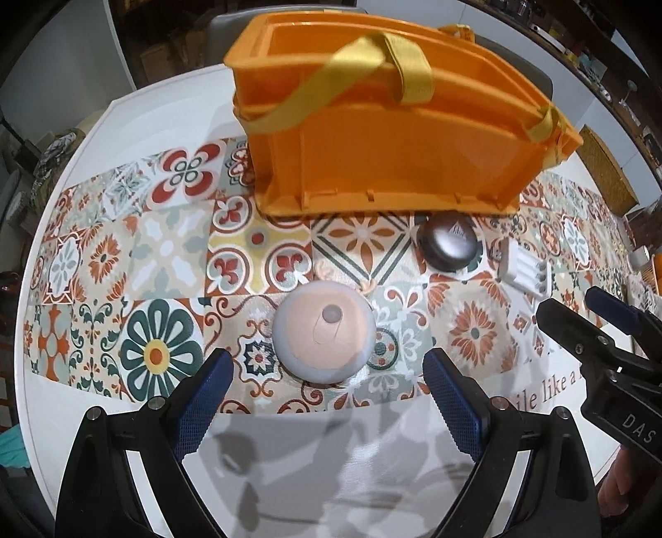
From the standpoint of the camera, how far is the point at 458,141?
0.15 metres

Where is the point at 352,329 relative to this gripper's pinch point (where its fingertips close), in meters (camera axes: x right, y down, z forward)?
(0.016, -0.004, 0.030)

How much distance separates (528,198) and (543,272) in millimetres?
128

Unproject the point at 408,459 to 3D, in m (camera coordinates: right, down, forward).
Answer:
(0.064, 0.141, 0.159)

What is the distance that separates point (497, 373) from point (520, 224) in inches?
7.46

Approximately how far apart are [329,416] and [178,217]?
8.94 inches

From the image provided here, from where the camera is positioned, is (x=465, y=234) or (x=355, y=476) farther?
(x=465, y=234)

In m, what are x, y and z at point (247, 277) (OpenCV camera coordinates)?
(-0.066, -0.004, 0.201)

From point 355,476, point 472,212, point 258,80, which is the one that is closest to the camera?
point 258,80

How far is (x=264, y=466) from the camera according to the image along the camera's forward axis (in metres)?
0.15

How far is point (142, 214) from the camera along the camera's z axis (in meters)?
0.22

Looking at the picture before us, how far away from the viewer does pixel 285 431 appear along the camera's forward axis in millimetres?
163

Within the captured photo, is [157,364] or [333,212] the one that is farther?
[333,212]

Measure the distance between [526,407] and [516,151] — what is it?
240 millimetres

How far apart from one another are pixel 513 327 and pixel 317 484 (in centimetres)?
22.7

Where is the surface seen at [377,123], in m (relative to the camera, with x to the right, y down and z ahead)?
(0.031, -0.097, 0.133)

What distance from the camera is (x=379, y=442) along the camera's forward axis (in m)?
0.16

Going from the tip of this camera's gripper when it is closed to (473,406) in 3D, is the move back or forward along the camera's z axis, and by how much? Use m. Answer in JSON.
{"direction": "back", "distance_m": 0.064}

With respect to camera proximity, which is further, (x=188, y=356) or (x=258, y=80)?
(x=188, y=356)

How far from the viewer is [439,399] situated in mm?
91

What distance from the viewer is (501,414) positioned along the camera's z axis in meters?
0.06

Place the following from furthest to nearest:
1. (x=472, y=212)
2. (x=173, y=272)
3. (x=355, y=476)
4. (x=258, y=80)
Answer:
(x=472, y=212), (x=173, y=272), (x=355, y=476), (x=258, y=80)

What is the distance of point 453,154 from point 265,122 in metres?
0.14

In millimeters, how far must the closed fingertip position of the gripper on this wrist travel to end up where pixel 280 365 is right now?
66

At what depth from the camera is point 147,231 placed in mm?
209

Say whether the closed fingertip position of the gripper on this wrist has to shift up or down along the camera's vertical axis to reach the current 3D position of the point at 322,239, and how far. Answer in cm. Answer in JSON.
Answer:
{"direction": "up", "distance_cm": 7.1}

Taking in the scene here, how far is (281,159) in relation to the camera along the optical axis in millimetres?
162
